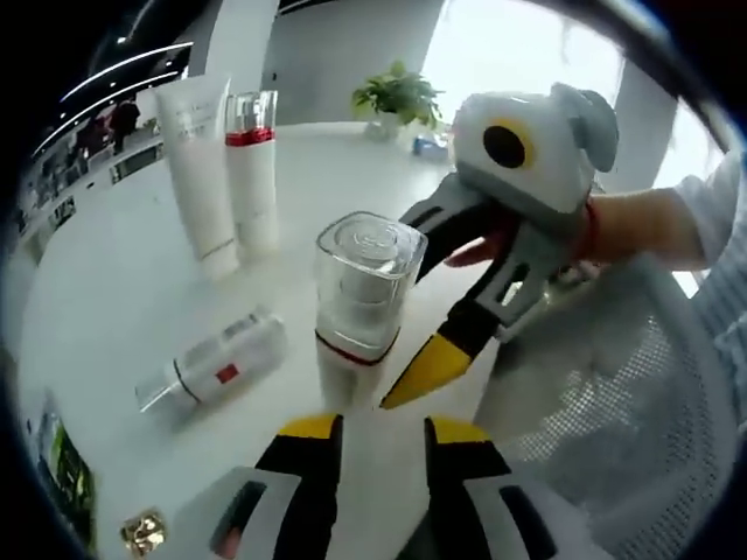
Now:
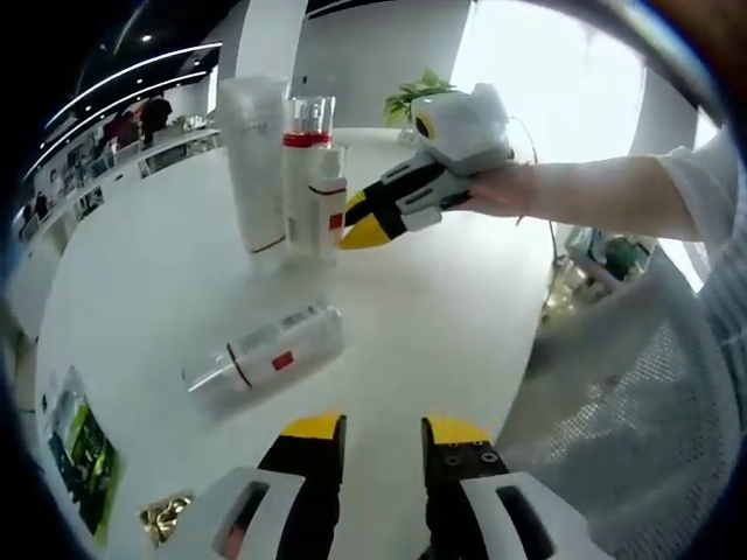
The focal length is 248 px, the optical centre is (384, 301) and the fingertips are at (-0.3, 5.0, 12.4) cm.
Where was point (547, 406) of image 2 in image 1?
[528, 400]
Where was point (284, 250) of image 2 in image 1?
[230, 254]
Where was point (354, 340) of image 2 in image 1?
[296, 347]
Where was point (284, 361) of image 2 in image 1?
[228, 373]
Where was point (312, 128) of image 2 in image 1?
[254, 125]
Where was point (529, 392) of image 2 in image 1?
[504, 386]
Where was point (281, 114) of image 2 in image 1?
[221, 115]
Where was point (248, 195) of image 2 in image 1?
[190, 200]
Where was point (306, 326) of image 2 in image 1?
[247, 335]
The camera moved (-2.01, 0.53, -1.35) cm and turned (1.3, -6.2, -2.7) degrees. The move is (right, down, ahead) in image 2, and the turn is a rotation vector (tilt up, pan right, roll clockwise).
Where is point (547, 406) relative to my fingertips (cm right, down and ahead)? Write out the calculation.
Same point in image 1: (528, 400)
Lens distortion: too large to triangulate
Estimated depth ≈ 15.8 cm
Right of the camera ≈ 13.5 cm
Down from the camera ≈ 8.6 cm
From the fingertips = (right, down, depth) - fingertips = (13.5, 8.6, 15.8) - (-0.3, 5.0, 12.4) = (13.8, 3.6, 3.4) cm
Between the fingers? no
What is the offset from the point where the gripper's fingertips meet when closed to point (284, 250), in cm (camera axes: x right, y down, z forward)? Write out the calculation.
Same point in image 1: (230, 254)
Lens distortion: too large to triangulate
Estimated depth ≈ 22.8 cm
Right of the camera ≈ -10.0 cm
Down from the camera ≈ -5.1 cm
From the fingertips = (right, down, depth) - fingertips = (-10.0, -5.1, 22.8) - (-0.3, 5.0, 12.4) = (-9.7, -10.1, 10.4) cm
Between the fingers? no
